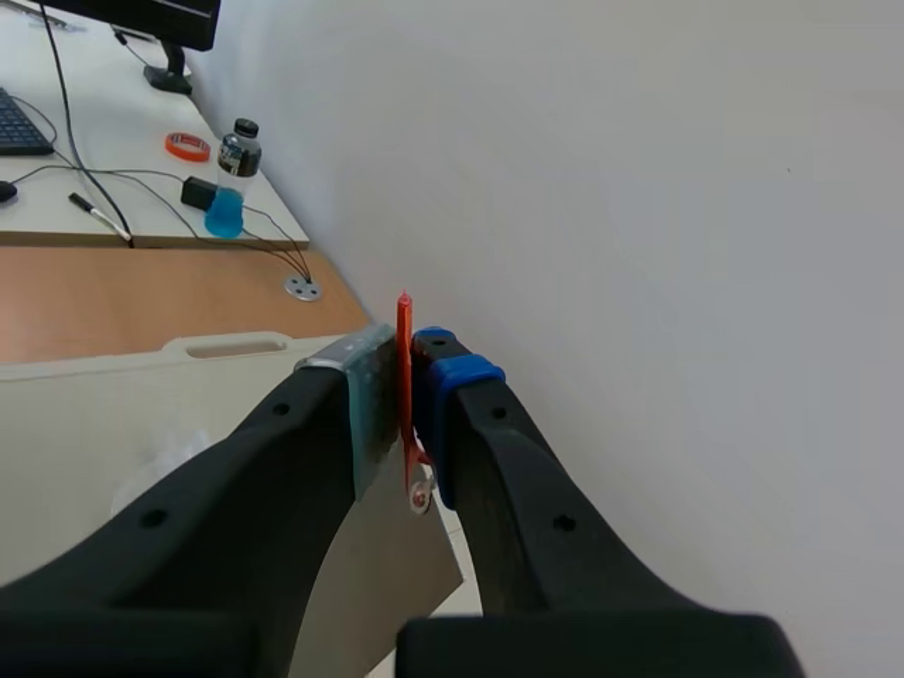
Give an estimate of the overall length of the blue solution at 223,222. (in inches) Digits only.
Answer:
3.5
